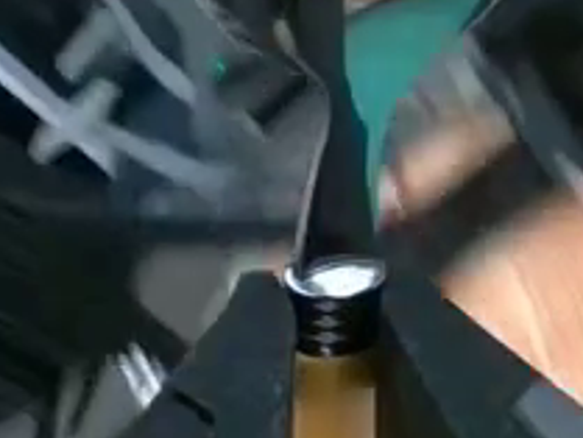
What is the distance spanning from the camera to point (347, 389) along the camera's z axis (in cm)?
10.0

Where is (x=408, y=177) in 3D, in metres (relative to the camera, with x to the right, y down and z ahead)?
(0.093, -0.035, 0.736)

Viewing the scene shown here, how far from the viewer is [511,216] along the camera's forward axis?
0.631 metres

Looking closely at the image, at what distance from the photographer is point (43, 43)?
3.380m

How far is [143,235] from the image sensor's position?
0.598m

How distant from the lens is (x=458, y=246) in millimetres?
639

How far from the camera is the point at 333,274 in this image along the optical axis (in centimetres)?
10.2

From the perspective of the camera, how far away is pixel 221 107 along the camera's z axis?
983 mm

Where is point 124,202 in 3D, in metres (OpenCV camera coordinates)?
(-0.114, -0.012, 0.603)

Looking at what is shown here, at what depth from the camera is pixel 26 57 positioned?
3271 millimetres

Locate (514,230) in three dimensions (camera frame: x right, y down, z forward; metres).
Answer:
(0.149, 0.006, 0.623)

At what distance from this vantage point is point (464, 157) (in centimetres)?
69.5

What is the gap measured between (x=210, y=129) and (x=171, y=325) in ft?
1.195
